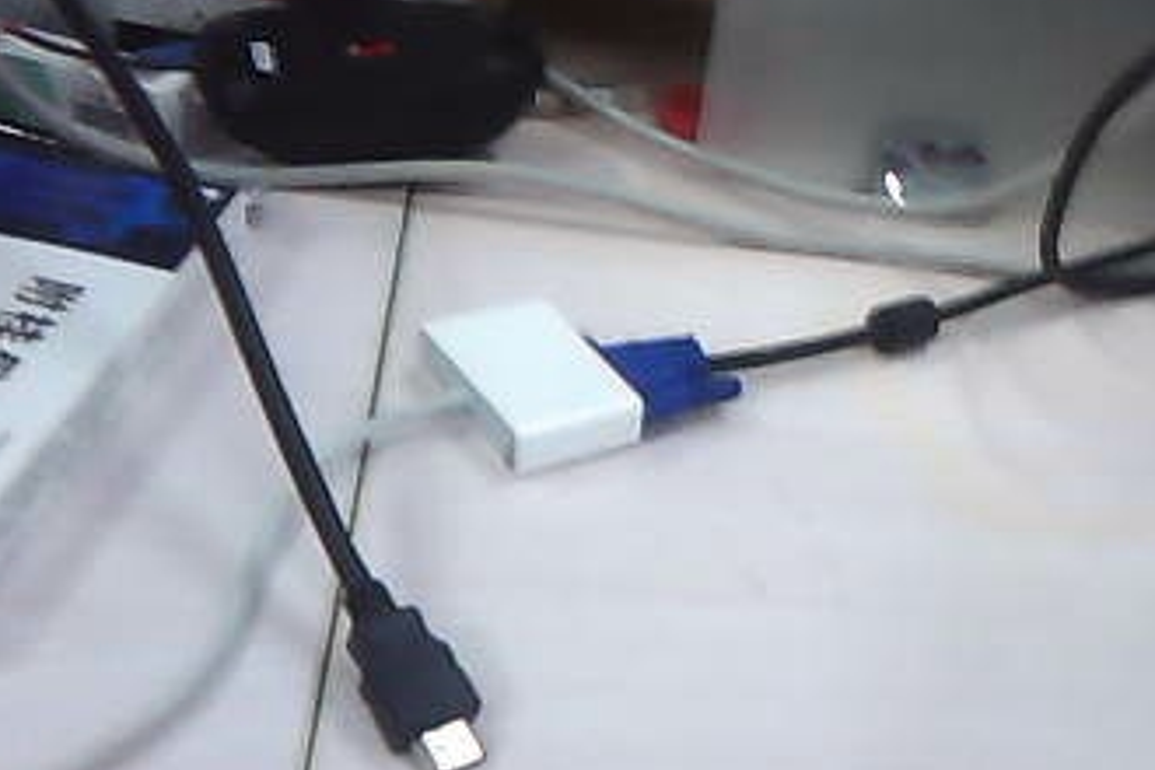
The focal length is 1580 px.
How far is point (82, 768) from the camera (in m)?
0.324
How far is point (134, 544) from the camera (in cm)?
38.0
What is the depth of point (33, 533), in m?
0.376
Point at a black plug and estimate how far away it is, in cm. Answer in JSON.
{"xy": [421, 694], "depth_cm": 34.2}
